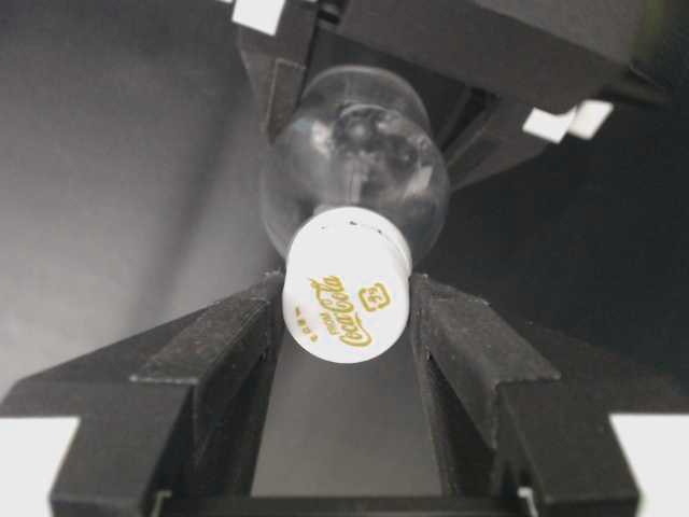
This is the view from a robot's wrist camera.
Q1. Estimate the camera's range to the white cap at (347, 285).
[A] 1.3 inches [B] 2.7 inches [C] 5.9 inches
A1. C

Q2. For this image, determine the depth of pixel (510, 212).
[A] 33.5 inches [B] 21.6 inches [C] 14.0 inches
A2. C

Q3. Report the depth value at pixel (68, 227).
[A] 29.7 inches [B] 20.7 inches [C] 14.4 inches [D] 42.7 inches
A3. C

